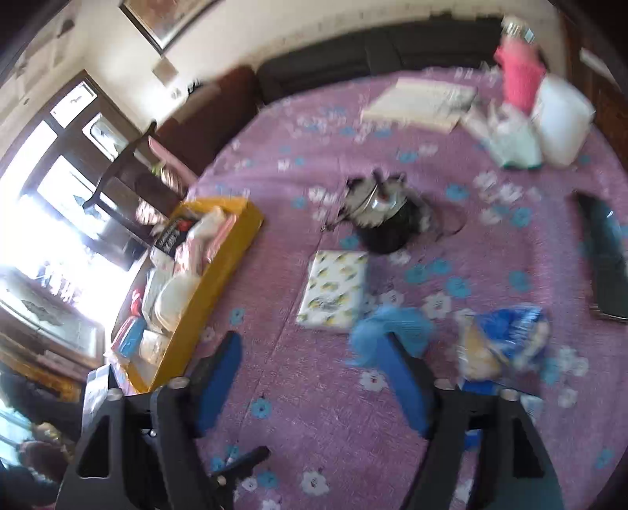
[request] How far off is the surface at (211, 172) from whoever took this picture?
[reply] 0.547m
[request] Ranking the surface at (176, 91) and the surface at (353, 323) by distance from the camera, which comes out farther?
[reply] the surface at (176, 91)
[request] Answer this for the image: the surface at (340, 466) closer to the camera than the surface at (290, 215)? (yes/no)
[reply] yes
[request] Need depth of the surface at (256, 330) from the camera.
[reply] 0.257m
